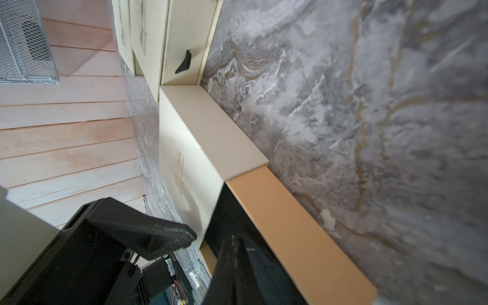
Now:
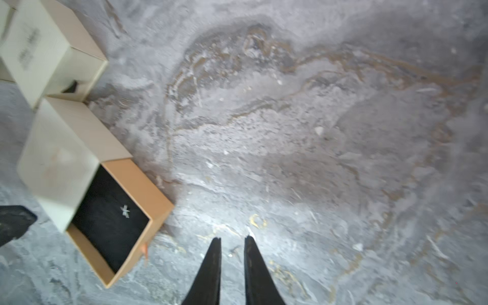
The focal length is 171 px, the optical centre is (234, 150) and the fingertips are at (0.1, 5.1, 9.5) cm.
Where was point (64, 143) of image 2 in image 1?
[184, 148]
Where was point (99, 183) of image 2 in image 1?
[226, 207]
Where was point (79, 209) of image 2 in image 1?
[209, 231]
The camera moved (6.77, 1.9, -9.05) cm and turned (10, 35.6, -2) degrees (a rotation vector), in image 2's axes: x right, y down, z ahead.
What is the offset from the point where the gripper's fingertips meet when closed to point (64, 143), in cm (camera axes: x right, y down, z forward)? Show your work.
Same point in image 1: (184, 148)
Lens distortion: small
With the camera's turn undone = (184, 148) rotated by (-10, -35.6, 2) degrees = (12, 181)
Shift in x = 12 - 64 = -52 px
Pixels from centre = 12 - 234 = -222 px
Depth = (focal length * move right - pixels from centre * move ahead) / shift = (171 * 6.77 - (-222) * (-9.05)) / (-52) = (1157.67 - 2009.1) / (-52) = -851.43 / (-52) = 16.4 cm
Right of the camera = (x - centre x) * depth / focal length = (64 - 234) * 16.4 / 171 = -16.3 cm
Down from the camera = (y - centre y) * depth / focal length = (143 - 150) * 16.4 / 171 = -0.7 cm
Offset = (right, down, depth) - fingertips = (-16.3, -0.7, 16.4) - (0.1, 5.1, 9.5) = (-16.4, -5.8, 6.9) cm
Between the fingers? no
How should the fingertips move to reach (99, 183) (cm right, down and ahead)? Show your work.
Same point in image 1: (226, 207)
Lens distortion: small
With the camera's turn undone = (226, 207) rotated by (-10, -35.6, 2) degrees = (87, 264)
Shift in y = 264 - 183 = 81 px
Pixels from centre = 264 - 150 = 114 px
Depth = (focal length * move down - pixels from centre * move ahead) / shift = (171 * 1.9 - 114 * (-9.05)) / 81 = (324.9 - (-1031.7)) / 81 = 1356.6 / 81 = 16.7 cm
Right of the camera: about -13.1 cm
Down from the camera: about 3.0 cm
Offset = (right, down, depth) - fingertips = (-13.1, 3.0, 16.7) - (0.1, 5.1, 9.5) = (-13.2, -2.1, 7.2) cm
Between the fingers? no
